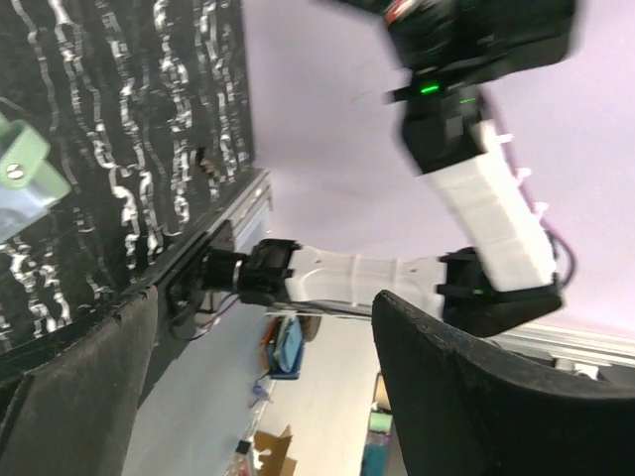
> i need the depth for the spot at pixel (289, 168)
(Unit: cm) Digits only.
83.8
> camera to the spot at pixel (408, 138) distance pls
(Unit: cm) Digits only.
34.8
> For this image, determine the depth of the spot at pixel (338, 422). (Unit: cm) Digits only.
273.2
> what is distance of the spot at pixel (1, 237) to the camera
(Unit: cm) Digits only.
27.3
> how far away is the spot at pixel (289, 168) from the spot at pixel (128, 252)
(Unit: cm) Digits only.
43.8
> Depth of the spot at pixel (128, 252) from the viewer in cm? Digits only.
45.7
